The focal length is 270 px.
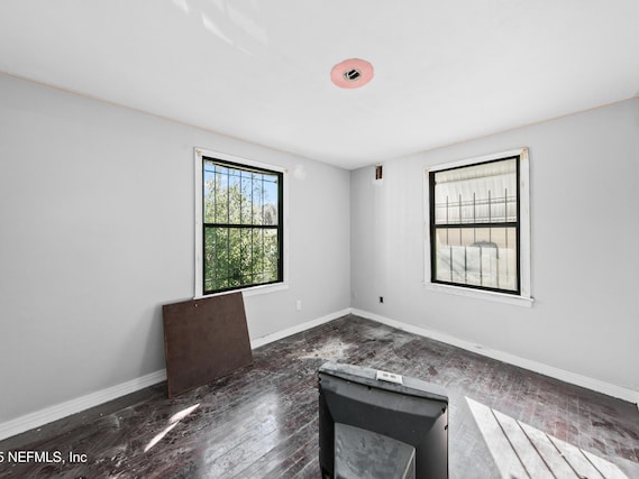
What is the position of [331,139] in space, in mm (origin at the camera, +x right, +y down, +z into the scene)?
(149, -1179, 3215)

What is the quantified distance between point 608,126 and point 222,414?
406 centimetres

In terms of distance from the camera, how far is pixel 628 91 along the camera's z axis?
215 centimetres

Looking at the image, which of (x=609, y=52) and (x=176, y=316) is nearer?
(x=609, y=52)

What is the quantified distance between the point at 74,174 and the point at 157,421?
6.72 ft

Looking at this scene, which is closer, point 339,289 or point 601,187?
point 601,187

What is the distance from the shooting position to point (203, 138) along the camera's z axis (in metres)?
2.94

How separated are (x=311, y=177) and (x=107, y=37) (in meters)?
2.71

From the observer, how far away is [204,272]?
9.89 feet

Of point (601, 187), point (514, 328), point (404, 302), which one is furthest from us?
point (404, 302)

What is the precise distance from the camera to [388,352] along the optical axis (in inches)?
126

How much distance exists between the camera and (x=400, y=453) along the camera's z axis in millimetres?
942

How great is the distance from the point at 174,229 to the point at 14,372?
1501 millimetres

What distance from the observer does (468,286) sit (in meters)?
3.35

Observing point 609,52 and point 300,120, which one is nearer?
point 609,52

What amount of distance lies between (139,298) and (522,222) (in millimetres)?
3880

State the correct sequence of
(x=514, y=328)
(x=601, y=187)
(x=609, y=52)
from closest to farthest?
(x=609, y=52) → (x=601, y=187) → (x=514, y=328)

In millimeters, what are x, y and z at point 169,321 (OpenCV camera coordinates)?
(-1430, 780, 2614)

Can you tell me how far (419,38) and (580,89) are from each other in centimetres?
157

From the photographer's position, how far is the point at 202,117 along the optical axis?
2.64m

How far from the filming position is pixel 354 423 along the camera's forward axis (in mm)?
1033

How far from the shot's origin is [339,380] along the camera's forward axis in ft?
3.66

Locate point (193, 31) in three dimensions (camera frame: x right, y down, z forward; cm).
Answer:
(-71, -117, 155)
